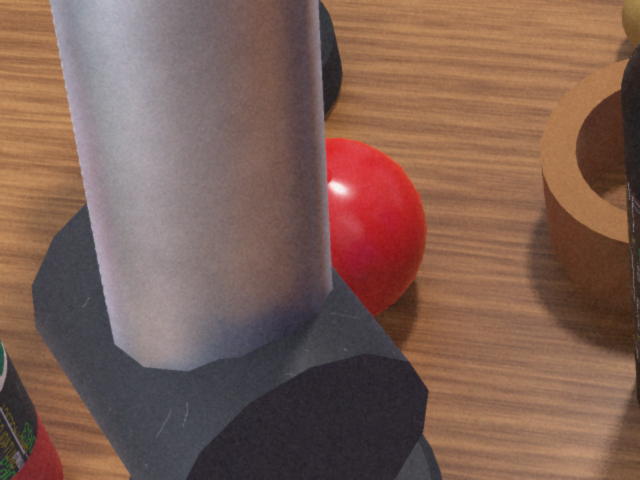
the spot at column 382, row 397 distance from viewpoint: 64.1 cm
range offset the spot at column 420, row 41 behind the spot at column 376, row 177: 13.6 cm
the spot at column 382, row 397 to the spot at column 420, row 41 dist: 33.4 cm
camera-to-spot at column 168, row 46 distance: 51.5 cm
the spot at column 359, row 191 z-depth: 79.7 cm
the spot at column 136, row 471 depth value: 64.3 cm
the spot at column 358, row 353 camera depth: 61.8 cm
